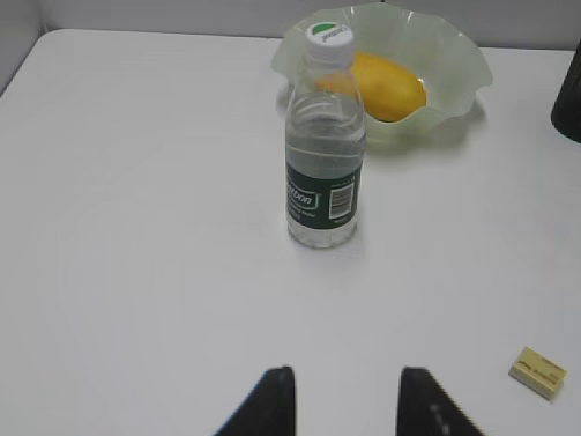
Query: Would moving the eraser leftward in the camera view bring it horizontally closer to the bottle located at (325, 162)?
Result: yes
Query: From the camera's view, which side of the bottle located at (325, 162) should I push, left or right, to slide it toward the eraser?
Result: left
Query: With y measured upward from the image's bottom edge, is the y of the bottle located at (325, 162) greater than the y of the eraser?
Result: yes
